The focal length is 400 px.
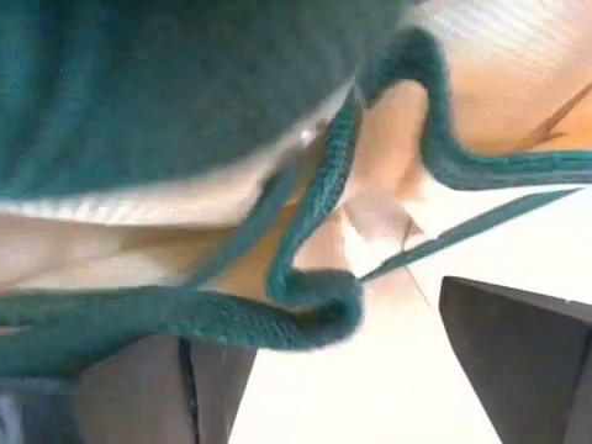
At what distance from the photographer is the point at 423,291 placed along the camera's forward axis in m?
0.123

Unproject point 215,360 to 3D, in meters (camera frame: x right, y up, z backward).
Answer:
(-0.015, -0.026, -0.076)

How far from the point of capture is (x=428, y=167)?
10.1cm

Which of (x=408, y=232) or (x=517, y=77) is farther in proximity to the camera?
(x=408, y=232)

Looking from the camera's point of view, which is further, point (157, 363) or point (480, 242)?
point (480, 242)

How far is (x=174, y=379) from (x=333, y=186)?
5.3 centimetres

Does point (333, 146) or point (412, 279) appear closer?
point (333, 146)

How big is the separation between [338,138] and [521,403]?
6.8 cm

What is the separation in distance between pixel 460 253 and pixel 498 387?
4.7 centimetres

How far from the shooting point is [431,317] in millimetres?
120

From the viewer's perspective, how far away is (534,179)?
97 millimetres

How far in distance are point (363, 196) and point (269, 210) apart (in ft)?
0.089

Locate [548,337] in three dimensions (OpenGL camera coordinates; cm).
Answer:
(4.6, -2.1, -7.0)

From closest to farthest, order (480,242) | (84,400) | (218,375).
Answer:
1. (84,400)
2. (218,375)
3. (480,242)

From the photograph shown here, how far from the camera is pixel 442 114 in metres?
0.095

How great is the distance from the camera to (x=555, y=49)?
0.307 feet

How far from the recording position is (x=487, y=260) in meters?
0.122

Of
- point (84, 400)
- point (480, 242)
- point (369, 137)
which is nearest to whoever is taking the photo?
point (84, 400)

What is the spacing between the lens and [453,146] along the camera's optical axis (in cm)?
9.6

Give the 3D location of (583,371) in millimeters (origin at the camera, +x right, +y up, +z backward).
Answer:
(48, -25, -63)

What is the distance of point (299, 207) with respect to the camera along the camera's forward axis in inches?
3.75

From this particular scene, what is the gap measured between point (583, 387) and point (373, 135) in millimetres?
66

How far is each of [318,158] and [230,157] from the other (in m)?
0.020
